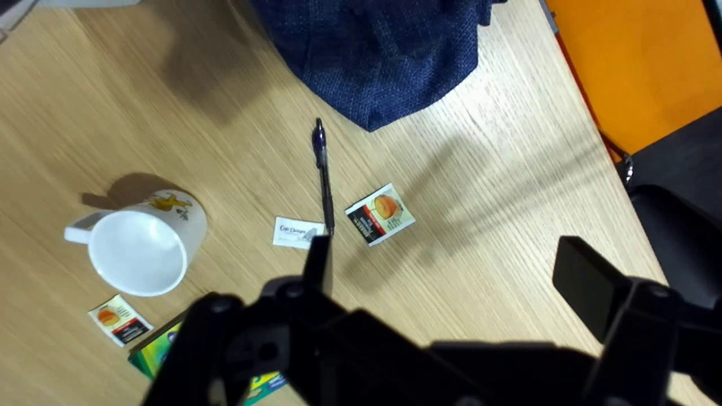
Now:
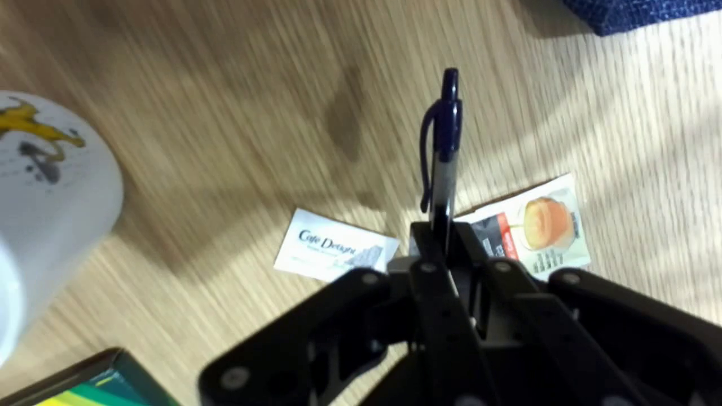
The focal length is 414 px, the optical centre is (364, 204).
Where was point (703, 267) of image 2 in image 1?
[475, 215]
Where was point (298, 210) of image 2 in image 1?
[277, 217]
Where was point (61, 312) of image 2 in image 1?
[188, 277]
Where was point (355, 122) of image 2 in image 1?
[292, 177]
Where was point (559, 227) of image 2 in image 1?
[393, 207]
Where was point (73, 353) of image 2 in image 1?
[195, 296]
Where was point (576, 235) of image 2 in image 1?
[402, 209]
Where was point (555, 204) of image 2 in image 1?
[387, 197]
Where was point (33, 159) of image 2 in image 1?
[180, 214]
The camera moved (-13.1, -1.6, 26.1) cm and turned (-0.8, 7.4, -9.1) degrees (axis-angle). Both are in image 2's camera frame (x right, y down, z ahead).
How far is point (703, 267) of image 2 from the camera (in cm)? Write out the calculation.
Match in image 1: (475, 215)
Lens distortion: small
With the camera's turn undone = (475, 215) rotated by (0.8, -7.4, 9.1) degrees = (417, 222)
Disparity in x = 417 − 703 = -286 px
Pixels from centre = 417 − 364 = 53 px
Depth = (focal length × move right − pixels from centre × move ahead) ÷ disparity = (414 × (-13.1) − 53 × 26.1) ÷ (-286) = (-5423.4 − 1383.3) ÷ (-286) = -6806.7 ÷ (-286) = 23.8 cm
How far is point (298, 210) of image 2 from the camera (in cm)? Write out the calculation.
Match in image 1: (277, 217)
Lens distortion: small
With the camera's turn undone = (277, 217) rotated by (0.8, -7.4, 9.1) degrees = (219, 193)
Disparity in x = 219 − 298 = -79 px
Pixels from centre = 219 − 364 = -145 px
Depth = (focal length × move right − pixels from centre × move ahead) ÷ disparity = (414 × (-13.1) − (-145) × 26.1) ÷ (-79) = (-5423.4 − (-3784.5)) ÷ (-79) = -1638.9 ÷ (-79) = 20.7 cm
